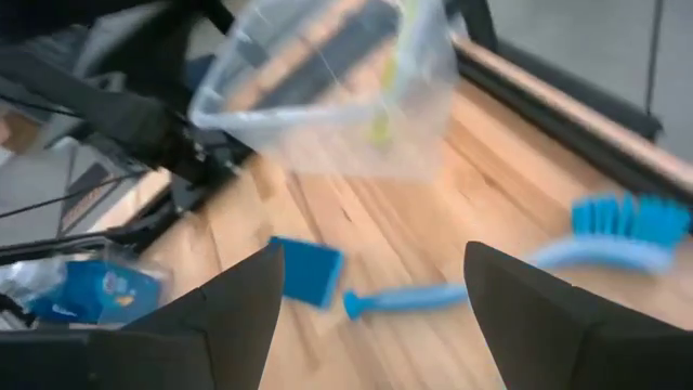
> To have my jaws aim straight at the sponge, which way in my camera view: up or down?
Down
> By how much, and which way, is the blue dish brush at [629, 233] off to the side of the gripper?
7.3 inches to the right
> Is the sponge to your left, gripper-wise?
Yep
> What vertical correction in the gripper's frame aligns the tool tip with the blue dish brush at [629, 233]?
2.0 inches down
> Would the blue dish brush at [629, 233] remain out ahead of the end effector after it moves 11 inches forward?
Nope
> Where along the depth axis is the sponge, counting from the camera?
About 15.0 inches
